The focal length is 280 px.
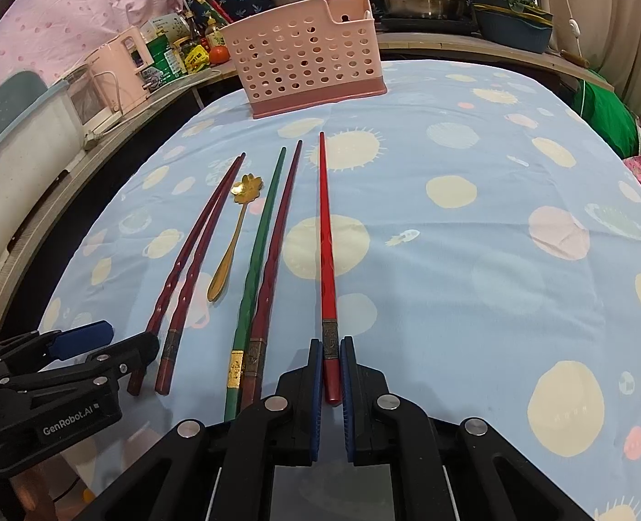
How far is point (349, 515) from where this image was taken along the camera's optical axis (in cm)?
7.8

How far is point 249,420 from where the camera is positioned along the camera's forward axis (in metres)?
0.063

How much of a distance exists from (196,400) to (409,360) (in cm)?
11.0

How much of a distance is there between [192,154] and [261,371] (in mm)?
315

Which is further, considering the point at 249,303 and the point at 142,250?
the point at 142,250

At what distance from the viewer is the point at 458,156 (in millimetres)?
193

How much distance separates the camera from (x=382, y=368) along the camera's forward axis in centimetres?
11.6

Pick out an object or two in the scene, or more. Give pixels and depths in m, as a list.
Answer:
- bright red chopstick [326, 246]: 0.163 m
- pink basket [308, 63]: 0.286 m

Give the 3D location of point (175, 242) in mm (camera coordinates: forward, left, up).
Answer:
(214, 121, 16)

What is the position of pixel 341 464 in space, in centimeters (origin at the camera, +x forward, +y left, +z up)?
(9.4, -0.8, -8.3)

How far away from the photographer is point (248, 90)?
32.3 centimetres

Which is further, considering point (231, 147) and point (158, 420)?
point (231, 147)

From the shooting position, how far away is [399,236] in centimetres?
16.0

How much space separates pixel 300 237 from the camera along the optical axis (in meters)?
0.179

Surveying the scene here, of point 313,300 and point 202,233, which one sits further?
point 202,233

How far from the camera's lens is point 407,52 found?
47.9cm

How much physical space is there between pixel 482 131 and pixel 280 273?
22.2 centimetres

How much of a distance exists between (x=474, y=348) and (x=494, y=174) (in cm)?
13.6
